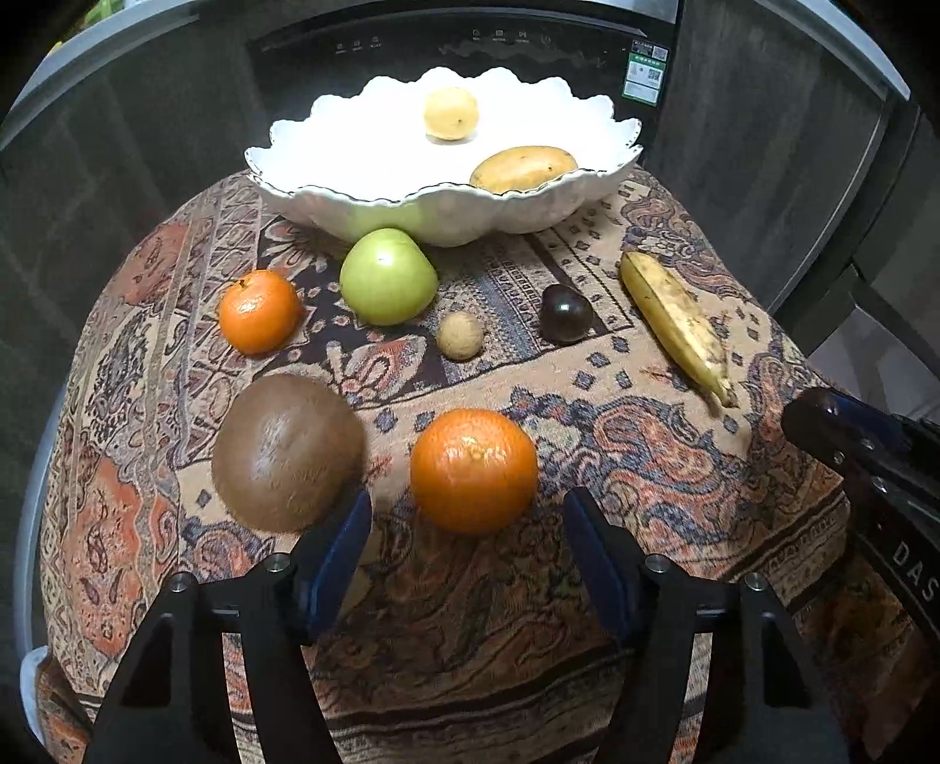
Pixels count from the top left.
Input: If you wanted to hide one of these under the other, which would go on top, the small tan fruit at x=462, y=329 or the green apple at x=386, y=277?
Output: The green apple.
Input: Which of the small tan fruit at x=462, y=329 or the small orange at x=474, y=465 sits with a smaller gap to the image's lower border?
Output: The small orange.
